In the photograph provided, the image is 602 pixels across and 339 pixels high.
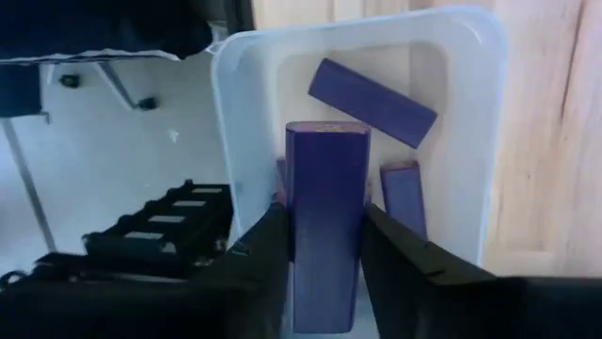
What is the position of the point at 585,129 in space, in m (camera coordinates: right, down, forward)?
(0.162, -0.021, 0.171)

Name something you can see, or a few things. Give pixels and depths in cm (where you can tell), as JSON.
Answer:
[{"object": "purple block", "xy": [327, 179], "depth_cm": 9.2}, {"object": "clear bin", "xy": [470, 141]}]

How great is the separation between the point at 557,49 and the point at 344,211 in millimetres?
162

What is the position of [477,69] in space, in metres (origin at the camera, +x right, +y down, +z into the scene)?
(0.104, -0.057, 0.177)

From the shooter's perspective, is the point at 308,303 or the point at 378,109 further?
the point at 378,109

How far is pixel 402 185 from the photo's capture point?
0.197m

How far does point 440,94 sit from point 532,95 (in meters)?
0.049

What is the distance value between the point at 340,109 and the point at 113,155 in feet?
4.732

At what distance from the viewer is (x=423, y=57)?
18.1 centimetres

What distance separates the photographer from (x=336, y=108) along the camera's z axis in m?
0.201

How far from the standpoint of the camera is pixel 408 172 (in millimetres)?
194

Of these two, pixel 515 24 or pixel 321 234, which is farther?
pixel 515 24

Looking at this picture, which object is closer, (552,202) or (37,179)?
(552,202)

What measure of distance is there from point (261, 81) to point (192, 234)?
199mm

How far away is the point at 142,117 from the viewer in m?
1.244

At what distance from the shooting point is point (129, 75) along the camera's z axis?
1.182m

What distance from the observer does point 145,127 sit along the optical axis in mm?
1258

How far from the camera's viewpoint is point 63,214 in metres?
1.567
